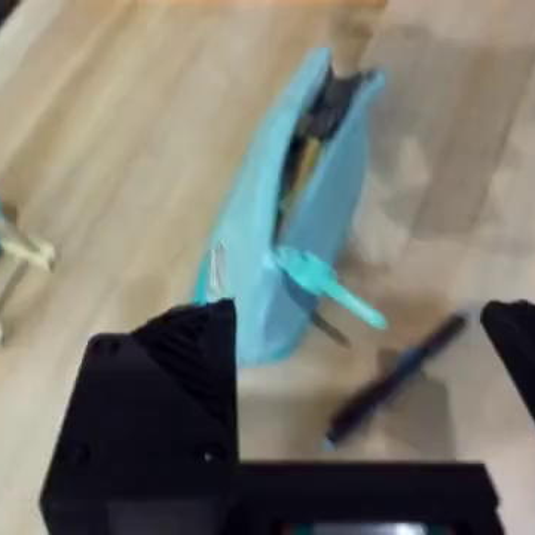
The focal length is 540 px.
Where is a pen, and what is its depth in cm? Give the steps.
Position in the image: (355, 410)
Edges: (324, 441), (459, 314)
Size in the image = √((459 − 324)² + (441 − 314)²) = 185 px
Physical size ≈ 13.1 cm
Depth = focal length × physical size / size in the image = 540 × 13.1 / 185 = 38.2 cm
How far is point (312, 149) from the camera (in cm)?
38.9
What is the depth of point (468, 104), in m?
0.446
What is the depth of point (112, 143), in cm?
44.9
